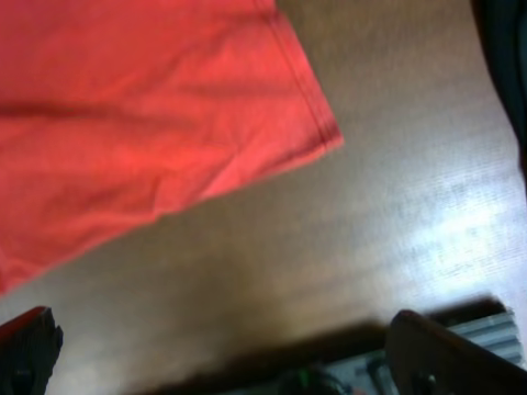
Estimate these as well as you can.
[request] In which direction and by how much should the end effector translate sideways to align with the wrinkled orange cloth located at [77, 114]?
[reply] left by 0.131m
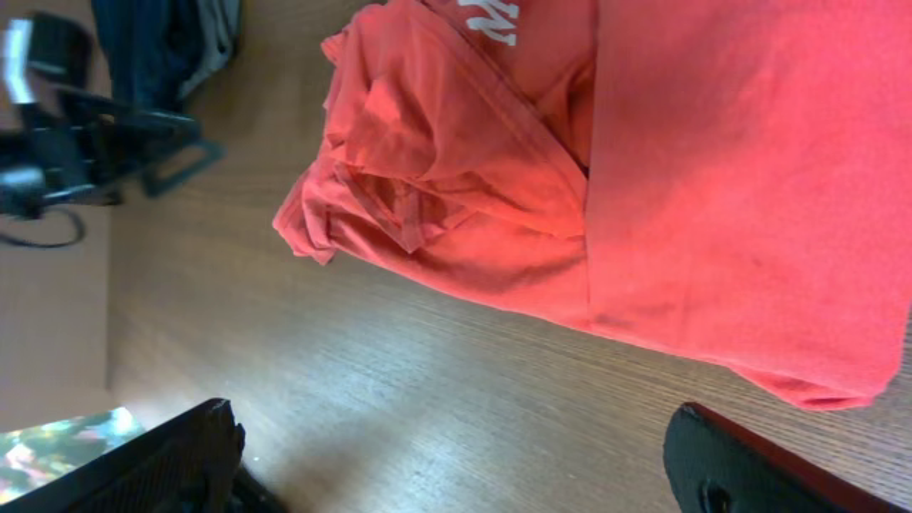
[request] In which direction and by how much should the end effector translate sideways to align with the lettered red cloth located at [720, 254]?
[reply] right by 0.120m
